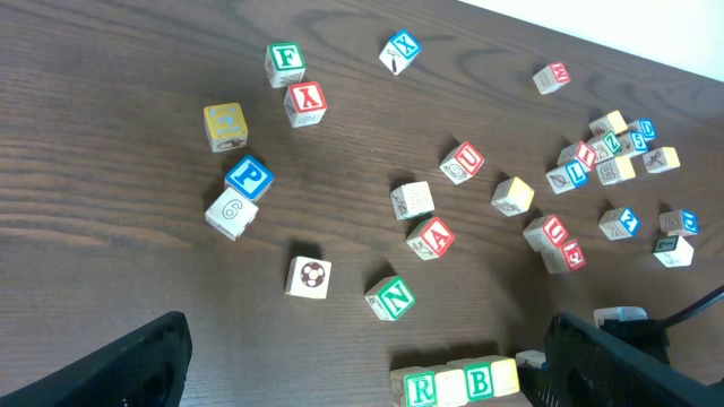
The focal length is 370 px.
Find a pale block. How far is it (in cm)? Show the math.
Location: (310, 270)
Endpoints: (289, 274), (328, 282)
Apparent size = √((328 − 289)² + (282 − 274)²) = 40 px
Actual size ≈ 3.3 cm
Depth = focal length × actual size / apparent size = 370 × 3.3 / 40 = 30.5 cm
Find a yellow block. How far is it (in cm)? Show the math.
Location: (224, 120)
Endpoints: (207, 125), (244, 119)
Apparent size = √((244 − 207)² + (125 − 119)²) = 37 px
Actual size ≈ 3.0 cm
Depth = focal length × actual size / apparent size = 370 × 3.0 / 37 = 30.0 cm
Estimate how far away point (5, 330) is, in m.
0.249
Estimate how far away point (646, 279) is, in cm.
49.6
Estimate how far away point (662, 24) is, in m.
0.573
